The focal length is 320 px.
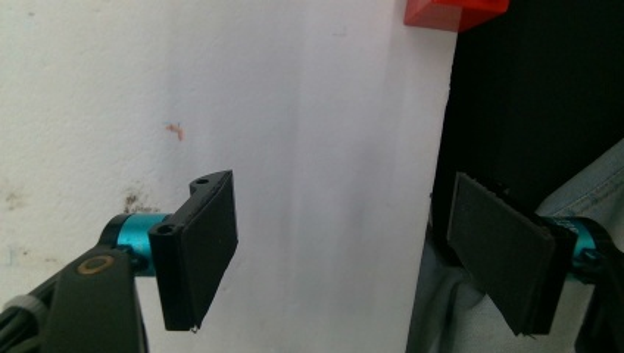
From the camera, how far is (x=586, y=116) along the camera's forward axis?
0.895 ft

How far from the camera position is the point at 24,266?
7.67 inches

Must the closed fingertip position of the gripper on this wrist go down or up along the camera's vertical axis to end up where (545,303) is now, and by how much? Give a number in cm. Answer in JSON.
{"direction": "down", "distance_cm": 2.0}

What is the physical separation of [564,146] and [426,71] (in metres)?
0.20

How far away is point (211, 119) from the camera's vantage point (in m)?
0.17

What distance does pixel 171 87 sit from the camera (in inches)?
6.80

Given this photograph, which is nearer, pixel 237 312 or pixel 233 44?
pixel 233 44

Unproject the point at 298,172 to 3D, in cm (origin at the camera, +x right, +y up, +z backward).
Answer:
(-0.8, 0.2, -18.0)

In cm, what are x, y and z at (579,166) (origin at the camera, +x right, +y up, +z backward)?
(23.7, 0.9, -28.1)

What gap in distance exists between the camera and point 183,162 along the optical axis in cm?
18.0

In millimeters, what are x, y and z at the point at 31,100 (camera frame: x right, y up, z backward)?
(-156, 42, -176)

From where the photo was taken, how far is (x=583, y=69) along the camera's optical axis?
0.27 m

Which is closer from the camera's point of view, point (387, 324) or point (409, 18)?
point (409, 18)

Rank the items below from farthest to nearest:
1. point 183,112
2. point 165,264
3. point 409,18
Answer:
point 183,112 → point 409,18 → point 165,264

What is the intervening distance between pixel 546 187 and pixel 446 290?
0.425 ft

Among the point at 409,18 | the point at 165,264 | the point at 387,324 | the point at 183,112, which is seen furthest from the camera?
the point at 387,324

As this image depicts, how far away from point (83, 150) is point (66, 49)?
5.5 cm

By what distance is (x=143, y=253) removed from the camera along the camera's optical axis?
7.6 centimetres

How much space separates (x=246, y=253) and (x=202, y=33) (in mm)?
125

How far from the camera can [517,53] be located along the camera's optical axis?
0.905 ft

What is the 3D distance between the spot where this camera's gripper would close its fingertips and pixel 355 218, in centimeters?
7.4

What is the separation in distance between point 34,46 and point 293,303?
0.20 metres

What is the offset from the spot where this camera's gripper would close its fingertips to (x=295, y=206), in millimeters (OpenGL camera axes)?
(-19, -10, -70)

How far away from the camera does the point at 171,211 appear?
0.610 ft

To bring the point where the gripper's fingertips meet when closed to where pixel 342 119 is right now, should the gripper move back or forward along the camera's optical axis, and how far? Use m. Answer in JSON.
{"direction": "forward", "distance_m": 0.060}

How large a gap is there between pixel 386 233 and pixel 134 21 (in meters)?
0.18
